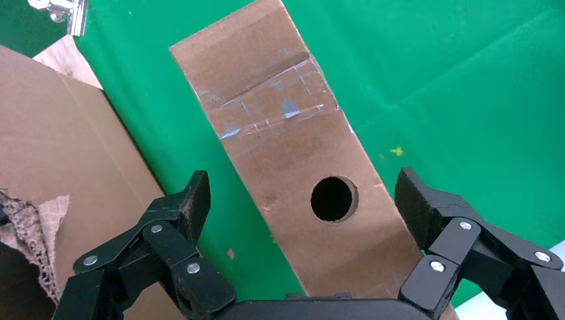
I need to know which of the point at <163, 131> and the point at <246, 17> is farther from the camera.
The point at <163, 131>.
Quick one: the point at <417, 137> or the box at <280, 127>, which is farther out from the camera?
The point at <417, 137>.
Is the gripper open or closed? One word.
Open
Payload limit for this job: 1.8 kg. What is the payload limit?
1.8 kg
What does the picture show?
A black two-fingered gripper is above a piece of brown cardboard with a round hole, lying on a green surface with more torn cardboard at the left.
